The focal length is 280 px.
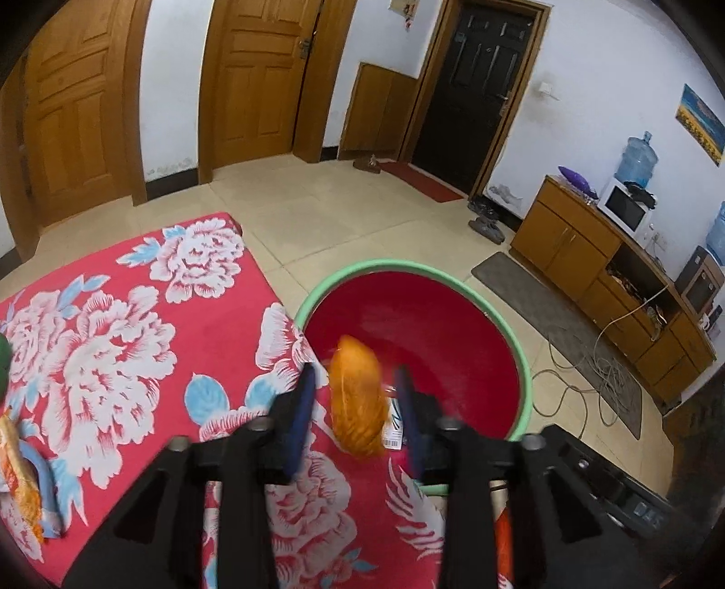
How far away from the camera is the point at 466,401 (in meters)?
0.34

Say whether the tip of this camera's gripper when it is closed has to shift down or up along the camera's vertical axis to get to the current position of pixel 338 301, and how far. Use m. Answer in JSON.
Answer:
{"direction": "up", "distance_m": 0.033}

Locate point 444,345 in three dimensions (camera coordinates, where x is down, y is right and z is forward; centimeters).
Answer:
(6.3, 11.7, 36.8)

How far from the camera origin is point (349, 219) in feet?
4.83

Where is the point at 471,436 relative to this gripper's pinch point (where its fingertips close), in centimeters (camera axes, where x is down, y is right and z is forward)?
(0.6, 3.3, -6.0)

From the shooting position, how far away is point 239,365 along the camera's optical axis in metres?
0.18

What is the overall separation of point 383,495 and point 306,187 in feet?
5.81

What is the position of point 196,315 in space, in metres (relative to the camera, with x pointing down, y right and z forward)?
(0.013, -0.136, 0.205)

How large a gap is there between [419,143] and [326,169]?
3.703ft

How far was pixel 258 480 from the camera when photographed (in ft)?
0.19

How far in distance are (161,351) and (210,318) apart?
0.05 metres

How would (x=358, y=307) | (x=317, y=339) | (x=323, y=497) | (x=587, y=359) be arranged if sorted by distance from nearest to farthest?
(x=323, y=497) → (x=317, y=339) → (x=358, y=307) → (x=587, y=359)

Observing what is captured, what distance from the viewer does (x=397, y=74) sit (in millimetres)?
1773

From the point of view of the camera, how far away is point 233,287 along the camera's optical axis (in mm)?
236

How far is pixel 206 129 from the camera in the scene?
4.073ft

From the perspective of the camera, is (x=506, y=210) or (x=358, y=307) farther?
(x=506, y=210)

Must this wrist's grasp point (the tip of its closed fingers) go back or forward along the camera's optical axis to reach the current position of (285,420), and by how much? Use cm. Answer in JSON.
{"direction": "back", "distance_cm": 4.9}

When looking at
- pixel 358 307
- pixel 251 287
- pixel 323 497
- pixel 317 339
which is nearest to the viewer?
pixel 323 497

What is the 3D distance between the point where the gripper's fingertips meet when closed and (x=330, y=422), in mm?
65

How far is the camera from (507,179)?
1863mm

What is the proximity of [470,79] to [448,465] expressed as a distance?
2.79 m

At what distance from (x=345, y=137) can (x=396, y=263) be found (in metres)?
2.15

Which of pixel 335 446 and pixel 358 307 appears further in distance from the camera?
pixel 358 307

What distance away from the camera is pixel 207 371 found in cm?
17.4

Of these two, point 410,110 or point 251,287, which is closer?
point 251,287

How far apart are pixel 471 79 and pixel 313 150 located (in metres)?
1.58

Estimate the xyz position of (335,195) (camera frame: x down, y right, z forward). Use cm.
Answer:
(-65.0, -14.8, 165.6)
